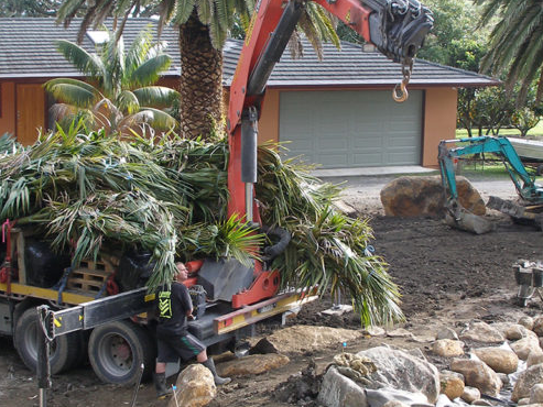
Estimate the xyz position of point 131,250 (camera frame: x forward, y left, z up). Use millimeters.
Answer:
(10155, 1483, -496)

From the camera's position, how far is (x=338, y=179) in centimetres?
2832

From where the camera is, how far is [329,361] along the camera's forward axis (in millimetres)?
9476

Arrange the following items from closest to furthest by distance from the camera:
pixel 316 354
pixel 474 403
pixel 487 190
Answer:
pixel 474 403
pixel 316 354
pixel 487 190

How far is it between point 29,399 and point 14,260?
169 cm

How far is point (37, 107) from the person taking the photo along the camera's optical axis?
92.9ft

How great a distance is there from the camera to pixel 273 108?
29.6 m

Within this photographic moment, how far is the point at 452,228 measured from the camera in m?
19.1

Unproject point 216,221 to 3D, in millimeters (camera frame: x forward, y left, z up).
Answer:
(11095, 637, -211)

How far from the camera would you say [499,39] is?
2162 centimetres

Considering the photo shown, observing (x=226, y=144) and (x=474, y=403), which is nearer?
(x=474, y=403)

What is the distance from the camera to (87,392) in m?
10.3

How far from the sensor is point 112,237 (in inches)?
396

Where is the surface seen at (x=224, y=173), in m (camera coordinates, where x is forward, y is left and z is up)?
(11.51, 0.57, 0.36)

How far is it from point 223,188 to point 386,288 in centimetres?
230

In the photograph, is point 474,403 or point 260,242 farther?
point 260,242

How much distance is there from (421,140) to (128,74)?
14.0 metres

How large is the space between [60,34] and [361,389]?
23053 mm

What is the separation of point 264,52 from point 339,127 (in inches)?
798

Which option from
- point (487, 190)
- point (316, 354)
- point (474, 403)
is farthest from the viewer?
point (487, 190)

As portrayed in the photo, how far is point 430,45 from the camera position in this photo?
3840 centimetres

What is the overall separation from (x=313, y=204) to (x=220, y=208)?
3.70 ft
